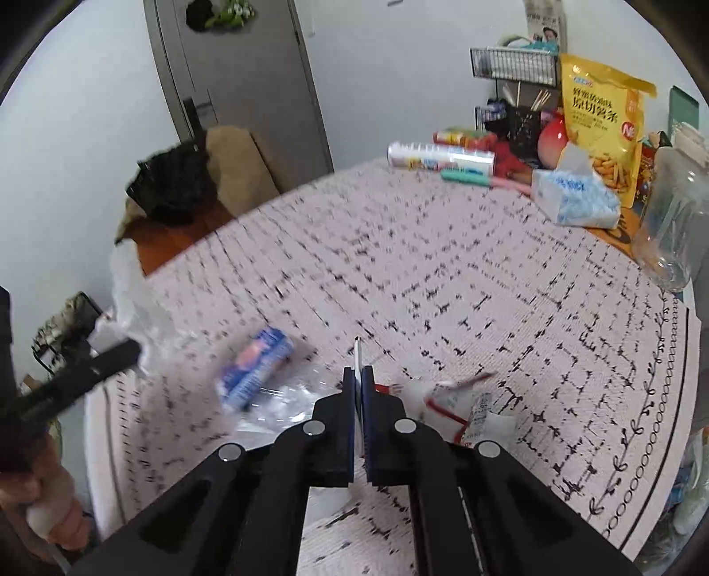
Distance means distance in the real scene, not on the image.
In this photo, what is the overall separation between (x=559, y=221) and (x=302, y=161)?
67.48 inches

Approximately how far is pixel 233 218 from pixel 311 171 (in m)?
1.348

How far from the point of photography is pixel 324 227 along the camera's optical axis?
0.361 metres

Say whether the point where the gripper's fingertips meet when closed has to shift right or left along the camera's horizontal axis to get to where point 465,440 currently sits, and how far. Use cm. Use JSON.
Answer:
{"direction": "right", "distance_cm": 7.0}

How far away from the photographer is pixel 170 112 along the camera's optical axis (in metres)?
0.939

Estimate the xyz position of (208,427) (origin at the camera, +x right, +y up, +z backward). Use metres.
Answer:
(-0.122, -0.104, -0.188)

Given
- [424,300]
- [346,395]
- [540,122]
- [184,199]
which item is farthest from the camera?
[184,199]

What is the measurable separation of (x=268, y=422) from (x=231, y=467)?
13.8 centimetres

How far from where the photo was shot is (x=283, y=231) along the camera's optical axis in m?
0.377

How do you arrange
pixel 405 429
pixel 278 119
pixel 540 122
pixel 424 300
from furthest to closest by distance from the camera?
1. pixel 278 119
2. pixel 540 122
3. pixel 424 300
4. pixel 405 429

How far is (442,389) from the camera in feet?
0.593

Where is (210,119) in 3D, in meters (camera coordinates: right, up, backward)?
(-0.816, 1.042, -1.113)

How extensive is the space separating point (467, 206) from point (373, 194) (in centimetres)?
15.0

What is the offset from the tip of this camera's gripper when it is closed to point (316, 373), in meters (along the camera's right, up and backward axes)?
(-0.032, -0.019, -0.082)

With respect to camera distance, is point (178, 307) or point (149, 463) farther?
point (178, 307)

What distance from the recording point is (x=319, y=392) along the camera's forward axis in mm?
196

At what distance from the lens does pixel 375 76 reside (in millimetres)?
940

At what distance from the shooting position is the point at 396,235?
32.2 centimetres

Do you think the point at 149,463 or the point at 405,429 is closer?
the point at 405,429

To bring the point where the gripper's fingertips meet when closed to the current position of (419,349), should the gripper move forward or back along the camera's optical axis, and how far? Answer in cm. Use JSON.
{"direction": "forward", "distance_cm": 8.1}

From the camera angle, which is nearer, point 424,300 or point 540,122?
point 424,300

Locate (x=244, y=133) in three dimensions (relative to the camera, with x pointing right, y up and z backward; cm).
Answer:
(-28.6, 44.3, -56.5)

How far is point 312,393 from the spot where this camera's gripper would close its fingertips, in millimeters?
80

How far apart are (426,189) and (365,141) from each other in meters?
1.164

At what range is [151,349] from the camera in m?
0.143

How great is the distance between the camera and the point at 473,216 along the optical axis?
32.5 cm

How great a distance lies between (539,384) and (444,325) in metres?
0.096
